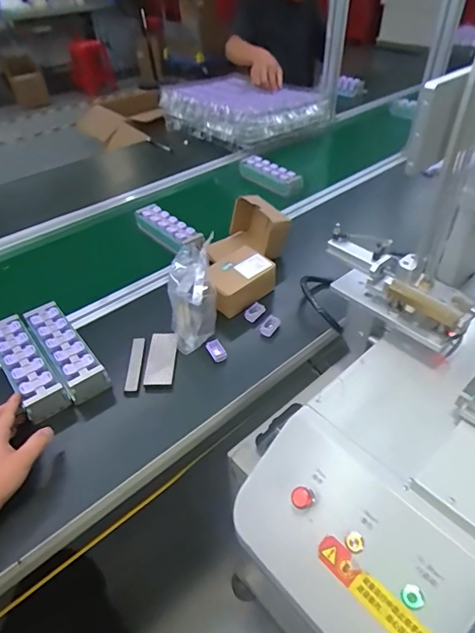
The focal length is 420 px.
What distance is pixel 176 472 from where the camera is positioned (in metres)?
0.622

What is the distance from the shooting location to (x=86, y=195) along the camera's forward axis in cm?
128.8

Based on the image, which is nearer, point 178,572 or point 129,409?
point 129,409

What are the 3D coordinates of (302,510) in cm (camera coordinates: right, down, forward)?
(7.8, 23.1, 50.1)

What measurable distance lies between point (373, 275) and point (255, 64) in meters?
1.082

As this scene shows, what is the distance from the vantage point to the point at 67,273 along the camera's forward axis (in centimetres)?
97.7

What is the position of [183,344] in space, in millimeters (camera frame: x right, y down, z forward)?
(-90, 45, 692)

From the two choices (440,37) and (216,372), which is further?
(440,37)

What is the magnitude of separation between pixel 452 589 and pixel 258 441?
31.6 cm

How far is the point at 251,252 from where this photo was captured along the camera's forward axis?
785mm

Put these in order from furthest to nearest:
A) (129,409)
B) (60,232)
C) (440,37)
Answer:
(440,37), (60,232), (129,409)

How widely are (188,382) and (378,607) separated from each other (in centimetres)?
36.5

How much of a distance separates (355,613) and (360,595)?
1.9 cm

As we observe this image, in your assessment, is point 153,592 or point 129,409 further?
point 153,592

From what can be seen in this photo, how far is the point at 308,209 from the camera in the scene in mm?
1029

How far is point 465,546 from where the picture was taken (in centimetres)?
42.0

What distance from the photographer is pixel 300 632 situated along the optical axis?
94.6 centimetres

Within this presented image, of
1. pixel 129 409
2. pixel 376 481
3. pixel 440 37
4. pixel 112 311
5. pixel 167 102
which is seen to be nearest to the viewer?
pixel 376 481

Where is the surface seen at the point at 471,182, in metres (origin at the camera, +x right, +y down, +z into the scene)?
(0.309, -0.177, 0.552)

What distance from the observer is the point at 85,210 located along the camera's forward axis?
1.005 metres

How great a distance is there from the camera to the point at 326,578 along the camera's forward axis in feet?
1.536

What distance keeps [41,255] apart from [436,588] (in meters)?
0.926

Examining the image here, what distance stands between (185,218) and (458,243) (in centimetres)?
67.3
